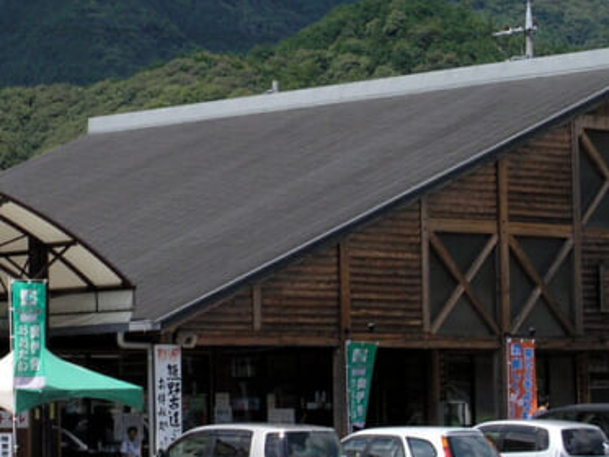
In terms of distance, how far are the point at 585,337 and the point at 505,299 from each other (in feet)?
8.15

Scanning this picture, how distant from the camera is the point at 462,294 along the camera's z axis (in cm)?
4325

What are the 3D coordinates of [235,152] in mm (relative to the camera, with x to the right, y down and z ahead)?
(-1645, -1820, 50852)

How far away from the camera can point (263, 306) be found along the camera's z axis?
39.5m

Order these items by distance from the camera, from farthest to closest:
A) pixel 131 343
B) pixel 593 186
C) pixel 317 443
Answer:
pixel 593 186 > pixel 131 343 > pixel 317 443

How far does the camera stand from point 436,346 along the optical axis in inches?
1686

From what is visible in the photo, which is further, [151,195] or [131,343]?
[151,195]

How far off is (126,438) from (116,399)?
4.84 m

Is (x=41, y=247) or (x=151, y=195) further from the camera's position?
(x=151, y=195)

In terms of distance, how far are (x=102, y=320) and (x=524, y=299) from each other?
10.1 meters

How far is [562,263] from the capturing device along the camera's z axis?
4526 cm

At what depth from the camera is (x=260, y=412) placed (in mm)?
43905

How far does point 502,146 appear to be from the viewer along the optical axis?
4370cm

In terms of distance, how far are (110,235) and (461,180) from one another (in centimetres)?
777

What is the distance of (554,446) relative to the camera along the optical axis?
3482 cm

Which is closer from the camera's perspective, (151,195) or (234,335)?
(234,335)

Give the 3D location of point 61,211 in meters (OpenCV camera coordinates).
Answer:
(-5.73, -0.40, 49.77)

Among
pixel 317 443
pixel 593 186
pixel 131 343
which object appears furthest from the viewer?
pixel 593 186

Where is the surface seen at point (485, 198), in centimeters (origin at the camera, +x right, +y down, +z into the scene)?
(370, -62, 4382)

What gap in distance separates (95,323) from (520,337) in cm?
970

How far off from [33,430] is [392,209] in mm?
8204

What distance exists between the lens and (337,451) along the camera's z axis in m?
32.3

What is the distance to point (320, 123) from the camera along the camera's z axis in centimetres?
5131
